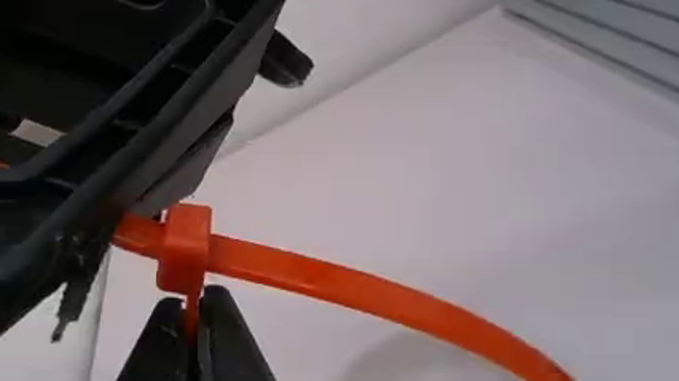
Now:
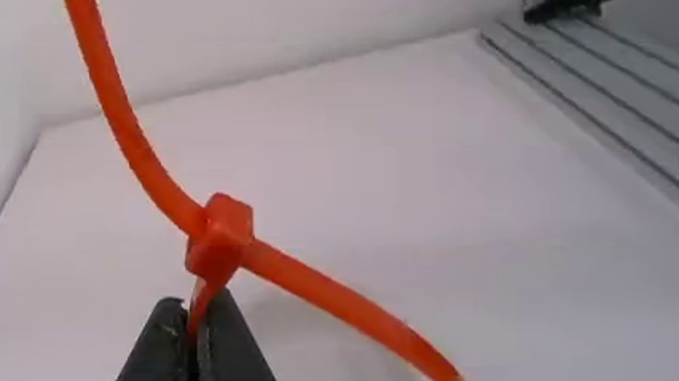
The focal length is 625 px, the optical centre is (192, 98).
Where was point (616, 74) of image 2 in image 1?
[654, 21]
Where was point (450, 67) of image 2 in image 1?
[485, 53]
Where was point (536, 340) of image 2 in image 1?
[653, 331]
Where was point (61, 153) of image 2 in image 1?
hidden
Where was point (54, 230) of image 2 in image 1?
hidden
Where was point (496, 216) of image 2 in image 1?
[575, 203]
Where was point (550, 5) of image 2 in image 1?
out of view
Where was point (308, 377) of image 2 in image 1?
out of view
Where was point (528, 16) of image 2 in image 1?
out of view
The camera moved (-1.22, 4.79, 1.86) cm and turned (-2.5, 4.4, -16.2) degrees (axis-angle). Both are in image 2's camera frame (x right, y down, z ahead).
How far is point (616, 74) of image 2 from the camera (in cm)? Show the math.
Same point in image 1: (654, 21)
Lens distortion: too large to triangulate
Depth ≈ 65.2 cm
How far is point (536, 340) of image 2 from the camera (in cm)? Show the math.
Same point in image 1: (653, 331)
Lens distortion: too large to triangulate
Depth ≈ 42.6 cm
